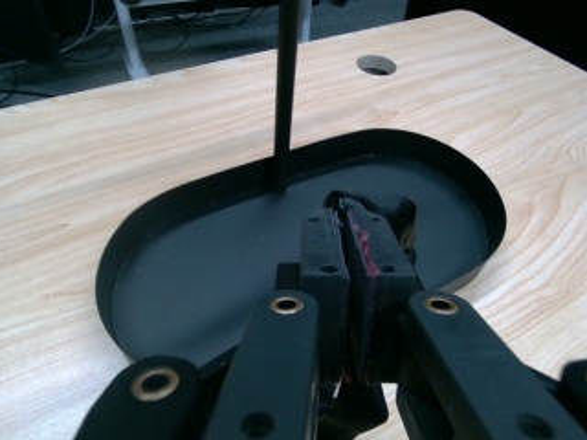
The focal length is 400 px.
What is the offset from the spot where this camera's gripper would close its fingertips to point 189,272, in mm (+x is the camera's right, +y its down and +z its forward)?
(-84, 29, 164)

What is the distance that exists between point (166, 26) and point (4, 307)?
1877 mm

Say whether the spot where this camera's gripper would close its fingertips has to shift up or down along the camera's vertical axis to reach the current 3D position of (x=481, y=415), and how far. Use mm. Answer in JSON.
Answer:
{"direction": "down", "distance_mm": 17}

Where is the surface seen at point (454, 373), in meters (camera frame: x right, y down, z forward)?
(0.023, 0.022, 0.056)

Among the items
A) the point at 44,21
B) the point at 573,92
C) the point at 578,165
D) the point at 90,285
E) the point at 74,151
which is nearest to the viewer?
the point at 90,285

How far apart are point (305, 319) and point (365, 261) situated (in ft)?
0.069

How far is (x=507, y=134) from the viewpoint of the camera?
0.408 m

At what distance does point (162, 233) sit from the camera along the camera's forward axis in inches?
11.68

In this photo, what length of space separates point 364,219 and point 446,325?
3.9 cm

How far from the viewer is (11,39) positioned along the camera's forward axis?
1334mm

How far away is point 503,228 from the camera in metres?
0.291

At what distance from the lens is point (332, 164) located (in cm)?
35.4

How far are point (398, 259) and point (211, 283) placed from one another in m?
0.208

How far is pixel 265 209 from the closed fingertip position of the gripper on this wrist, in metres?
0.208

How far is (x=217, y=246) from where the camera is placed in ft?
0.960

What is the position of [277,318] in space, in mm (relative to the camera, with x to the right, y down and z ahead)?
(-3, 17, 68)

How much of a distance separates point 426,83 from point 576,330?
1.021 ft

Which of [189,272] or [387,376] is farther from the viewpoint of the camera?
[189,272]

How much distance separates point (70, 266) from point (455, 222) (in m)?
0.292

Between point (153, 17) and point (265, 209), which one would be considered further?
point (153, 17)

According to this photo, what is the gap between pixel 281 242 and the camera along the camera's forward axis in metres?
0.298

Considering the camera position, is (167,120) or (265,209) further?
(167,120)

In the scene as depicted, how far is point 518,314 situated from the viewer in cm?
27.3

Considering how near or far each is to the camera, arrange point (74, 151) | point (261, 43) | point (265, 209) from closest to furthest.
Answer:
point (265, 209), point (74, 151), point (261, 43)

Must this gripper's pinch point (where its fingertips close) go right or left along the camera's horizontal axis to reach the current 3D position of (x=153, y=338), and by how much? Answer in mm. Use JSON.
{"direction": "left", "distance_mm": 98}

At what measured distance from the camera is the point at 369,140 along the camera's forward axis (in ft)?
1.157

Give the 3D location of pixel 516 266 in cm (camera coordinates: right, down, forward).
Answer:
(17.0, 3.6, 29.9)
